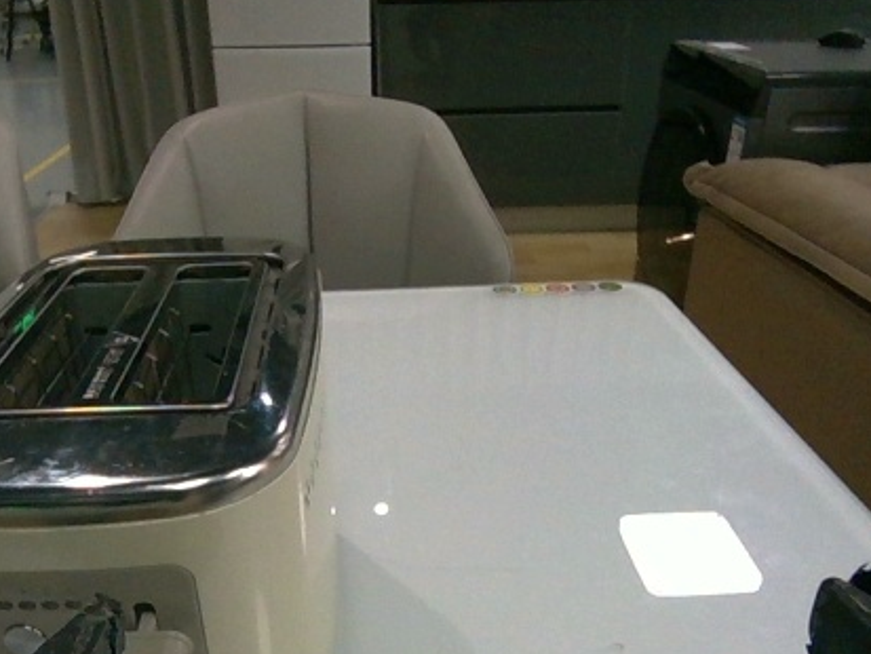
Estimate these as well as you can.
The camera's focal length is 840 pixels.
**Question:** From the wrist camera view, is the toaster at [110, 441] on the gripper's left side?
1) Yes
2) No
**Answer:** 1) Yes

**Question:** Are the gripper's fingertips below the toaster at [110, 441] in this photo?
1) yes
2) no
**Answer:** 1) yes

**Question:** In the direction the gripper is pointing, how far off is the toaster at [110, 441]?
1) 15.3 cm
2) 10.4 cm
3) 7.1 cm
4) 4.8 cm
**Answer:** 1) 15.3 cm

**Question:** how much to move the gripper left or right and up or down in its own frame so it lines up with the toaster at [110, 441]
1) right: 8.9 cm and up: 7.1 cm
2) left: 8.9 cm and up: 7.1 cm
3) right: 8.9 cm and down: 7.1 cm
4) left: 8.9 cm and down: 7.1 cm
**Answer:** 4) left: 8.9 cm and down: 7.1 cm

